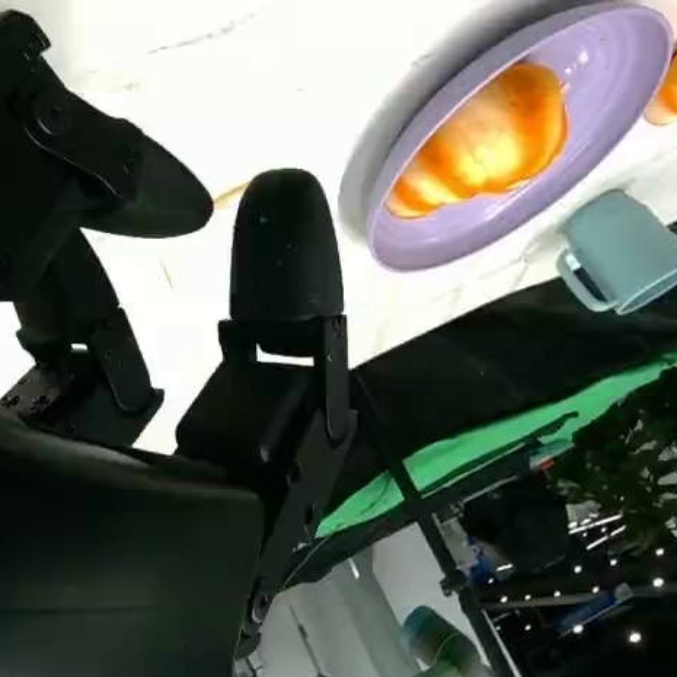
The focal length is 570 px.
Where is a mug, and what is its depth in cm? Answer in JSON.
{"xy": [631, 255], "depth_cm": 49.2}
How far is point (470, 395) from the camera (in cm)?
79.4
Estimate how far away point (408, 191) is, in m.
0.334
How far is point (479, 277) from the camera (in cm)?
53.7
